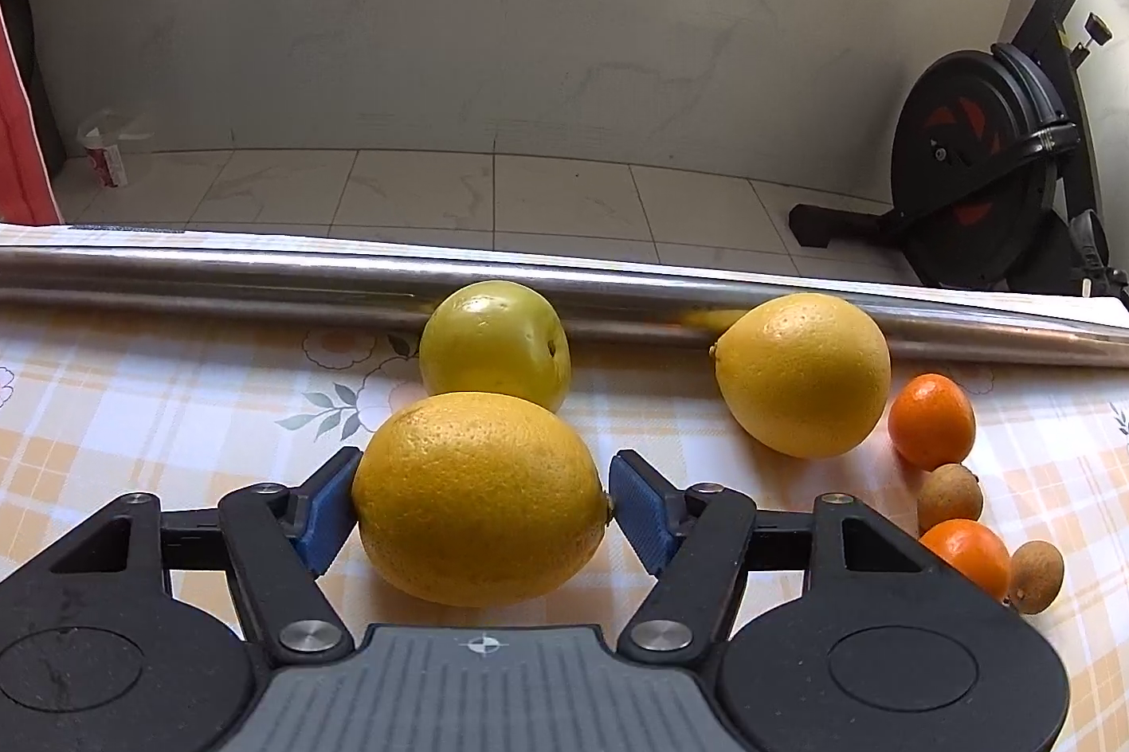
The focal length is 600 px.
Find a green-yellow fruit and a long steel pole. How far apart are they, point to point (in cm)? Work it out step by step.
Green-yellow fruit: at (495, 343), depth ≈ 16.8 cm
Long steel pole: at (178, 268), depth ≈ 20.9 cm
Difference in the image plane ≈ 12.4 cm
Depth difference = 20.9 - 16.8 = 4.1 cm
Total distance = √(difference in the image plane² + depth difference²) = √(12.4² + 4.1²) = 13.1 cm
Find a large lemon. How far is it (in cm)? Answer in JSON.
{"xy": [473, 475], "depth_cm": 11.5}
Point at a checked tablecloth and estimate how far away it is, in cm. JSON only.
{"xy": [59, 459], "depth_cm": 16.8}
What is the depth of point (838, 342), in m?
0.161
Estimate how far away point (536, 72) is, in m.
1.122
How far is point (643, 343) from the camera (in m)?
0.217
